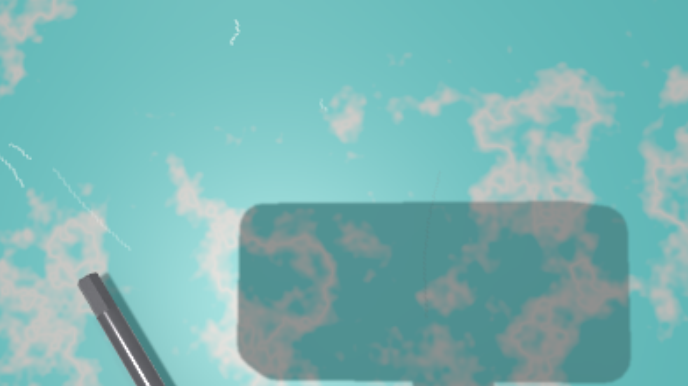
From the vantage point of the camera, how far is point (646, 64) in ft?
0.54

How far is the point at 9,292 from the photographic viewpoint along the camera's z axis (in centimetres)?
15.1

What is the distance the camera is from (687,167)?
0.526 feet

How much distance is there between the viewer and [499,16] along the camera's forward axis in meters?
0.17

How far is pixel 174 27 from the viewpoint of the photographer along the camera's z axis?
0.16m

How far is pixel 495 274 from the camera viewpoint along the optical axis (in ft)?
0.51

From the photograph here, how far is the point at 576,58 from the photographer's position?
0.17m
